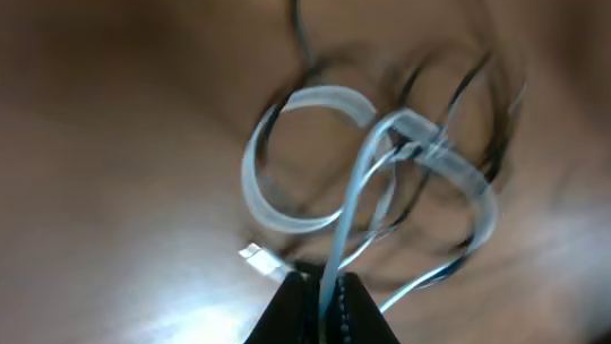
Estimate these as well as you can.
[request] From where this photo was taken, how far away is the spot at x=587, y=50, in inches? Round it. Answer in a sentence.
[reply] The depth is 14in.
[request] What's the z-distance of the spot at x=455, y=127 from the camera, in inches? Round it. Answer in a sentence.
[reply] The depth is 12in.
[request] What's the camera's distance to the spot at x=521, y=290, in inches? Round it. Tell me briefly.
[reply] 13in, roughly.
[request] Between the spot at x=556, y=162 and the spot at x=521, y=290, how far is it, in inches? Round it. Tell me briefly.
[reply] Around 5in.
[request] From where the camera stands, is the spot at x=125, y=9 or the spot at x=483, y=84 closer? Tell me briefly.
[reply] the spot at x=125, y=9
[request] Distance from camera: which is greater, the spot at x=556, y=162 or the spot at x=101, y=117? Answer in a sentence.
[reply] That's the spot at x=556, y=162.
